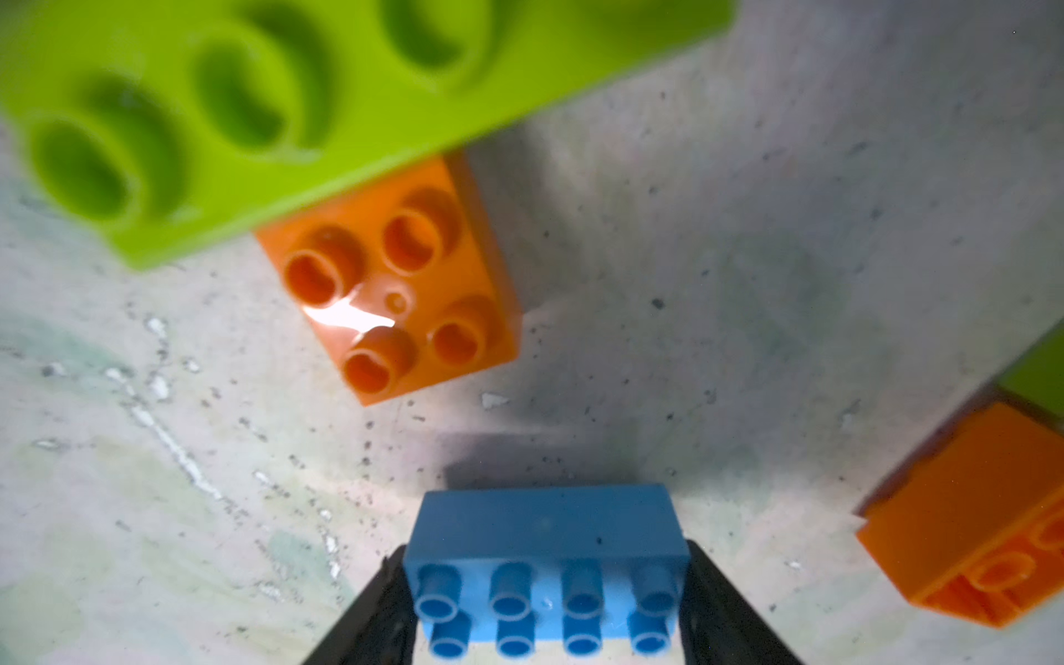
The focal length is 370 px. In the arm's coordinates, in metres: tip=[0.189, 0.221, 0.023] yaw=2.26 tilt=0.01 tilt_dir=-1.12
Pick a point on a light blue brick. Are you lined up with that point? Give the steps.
Light blue brick: pixel (547, 518)
Where the gripper would land: (539, 556)
Error right in the image ≈ 0.002 m
Error up in the image ≈ 0.012 m
Image right, in the arm's axes = (cos(yaw), sin(yaw)) = (cos(2.26), sin(2.26)) = (-0.636, 0.772)
Image up, in the arm's axes = (-sin(yaw), cos(yaw)) = (-0.772, -0.636)
Move = error right × image right + error up × image up = 0.002 × (-0.636, 0.772) + 0.012 × (-0.772, -0.636) = (-0.011, -0.006) m
Goal = tip + move = (0.189, 0.221) + (-0.011, -0.006) = (0.178, 0.215) m
Length of the move = √((-0.011)² + (-0.006)²) = 0.013 m
Lined up (within 0.02 m)? 0.013 < 0.02, so yes
